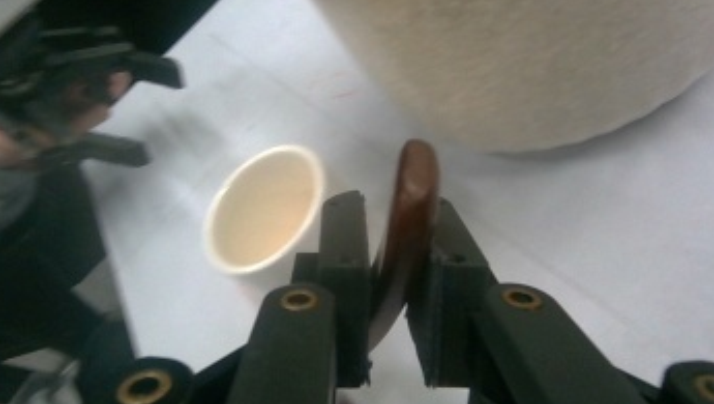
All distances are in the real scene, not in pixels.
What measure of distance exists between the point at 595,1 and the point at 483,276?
0.331ft

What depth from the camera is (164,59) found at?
336 mm

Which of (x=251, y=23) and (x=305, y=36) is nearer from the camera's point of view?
(x=305, y=36)

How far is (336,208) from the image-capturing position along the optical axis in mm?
103

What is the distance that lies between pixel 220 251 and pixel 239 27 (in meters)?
0.335

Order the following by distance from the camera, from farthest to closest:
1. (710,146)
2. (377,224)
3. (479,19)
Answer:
(377,224) → (710,146) → (479,19)

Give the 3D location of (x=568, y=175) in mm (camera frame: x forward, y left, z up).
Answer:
(203, -94, 12)

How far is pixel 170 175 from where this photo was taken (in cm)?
38.0

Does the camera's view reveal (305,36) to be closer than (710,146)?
No

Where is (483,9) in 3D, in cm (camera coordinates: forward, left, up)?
(13.4, -3.7, 5.7)

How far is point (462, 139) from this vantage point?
0.671 ft

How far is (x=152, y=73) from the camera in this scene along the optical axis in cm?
34.0

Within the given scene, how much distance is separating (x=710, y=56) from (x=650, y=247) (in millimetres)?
73

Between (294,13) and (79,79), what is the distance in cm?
19.1

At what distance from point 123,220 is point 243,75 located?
0.165 metres

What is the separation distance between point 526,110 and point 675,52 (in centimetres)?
5.0

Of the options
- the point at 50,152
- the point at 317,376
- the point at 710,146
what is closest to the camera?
the point at 317,376

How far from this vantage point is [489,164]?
22.6 centimetres

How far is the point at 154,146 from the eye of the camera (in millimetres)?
419

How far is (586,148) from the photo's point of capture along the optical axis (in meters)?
0.205

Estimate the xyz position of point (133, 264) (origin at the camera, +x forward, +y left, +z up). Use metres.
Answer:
(0.340, 0.172, -0.048)

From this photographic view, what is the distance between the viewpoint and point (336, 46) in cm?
35.2

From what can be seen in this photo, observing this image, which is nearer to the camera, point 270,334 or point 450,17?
point 270,334
